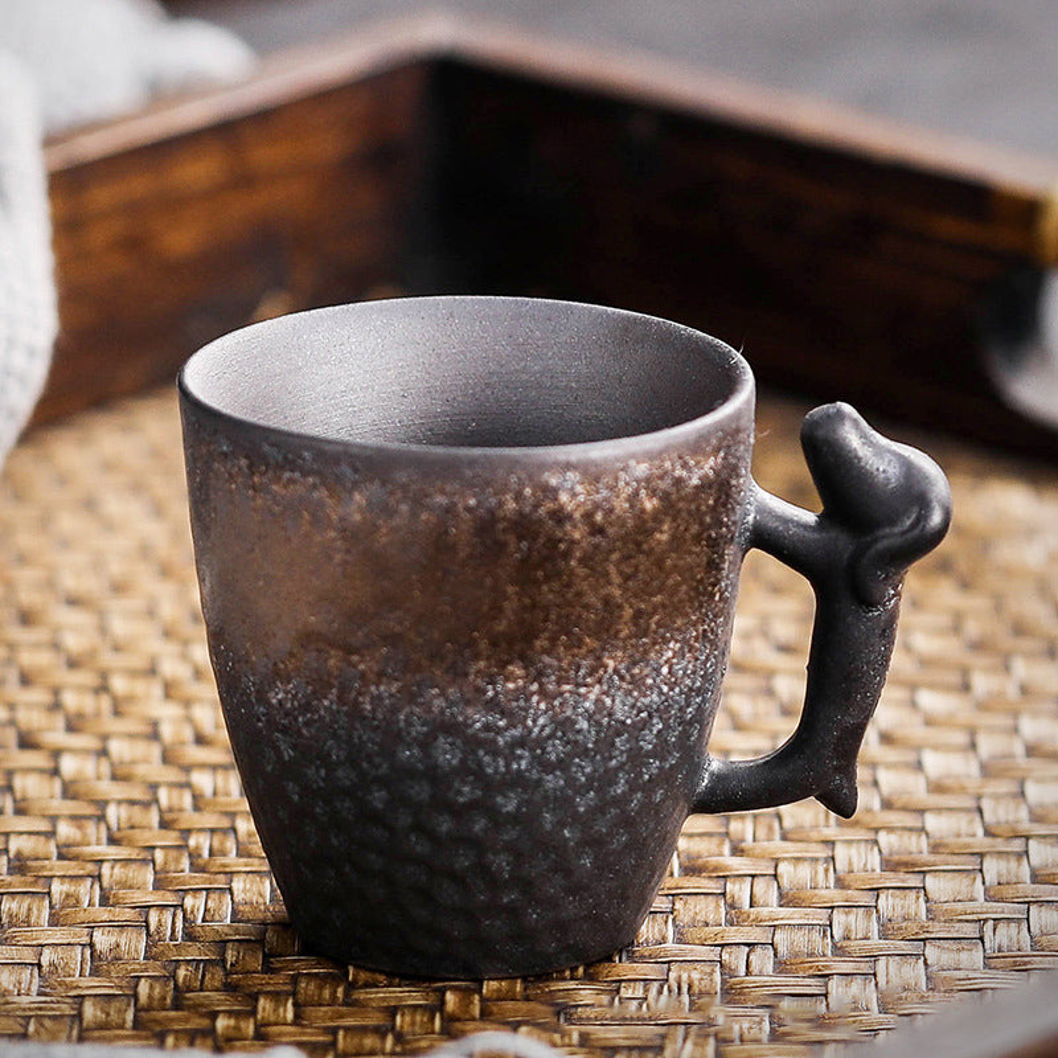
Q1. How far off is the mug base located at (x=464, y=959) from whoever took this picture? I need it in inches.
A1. About 15.8 in.

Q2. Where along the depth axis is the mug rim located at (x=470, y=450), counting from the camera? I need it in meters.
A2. Maybe 0.367 m.

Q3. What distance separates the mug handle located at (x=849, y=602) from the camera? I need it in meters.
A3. Its depth is about 0.399 m.

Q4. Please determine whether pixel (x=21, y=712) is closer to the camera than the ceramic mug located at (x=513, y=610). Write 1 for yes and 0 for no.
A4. 0

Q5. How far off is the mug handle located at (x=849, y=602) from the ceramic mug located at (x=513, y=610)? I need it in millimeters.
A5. roughly 54 mm

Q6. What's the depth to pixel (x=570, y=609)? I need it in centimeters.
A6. It's 37.6 cm away.

